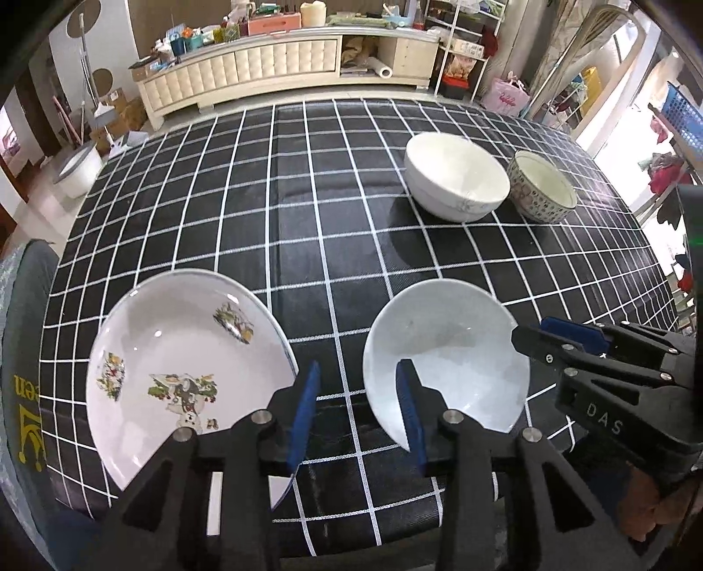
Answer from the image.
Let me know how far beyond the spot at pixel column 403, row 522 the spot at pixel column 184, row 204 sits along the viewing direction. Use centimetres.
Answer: 10.8cm
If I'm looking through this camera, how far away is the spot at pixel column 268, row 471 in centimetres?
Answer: 6.3cm
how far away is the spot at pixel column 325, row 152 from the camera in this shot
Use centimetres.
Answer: 29.7cm
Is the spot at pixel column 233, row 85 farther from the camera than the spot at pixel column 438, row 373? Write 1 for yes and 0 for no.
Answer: 1
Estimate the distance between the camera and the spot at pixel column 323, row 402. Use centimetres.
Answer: 18.1cm
